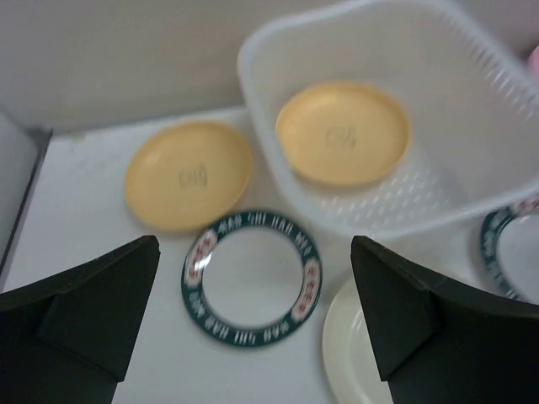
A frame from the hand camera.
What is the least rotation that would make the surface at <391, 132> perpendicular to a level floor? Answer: About 70 degrees.
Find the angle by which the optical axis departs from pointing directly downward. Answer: About 31 degrees.
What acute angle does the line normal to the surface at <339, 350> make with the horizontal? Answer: About 69 degrees.
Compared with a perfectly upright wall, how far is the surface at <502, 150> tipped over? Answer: About 13 degrees.
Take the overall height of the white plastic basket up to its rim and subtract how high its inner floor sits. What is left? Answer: About 145 millimetres.
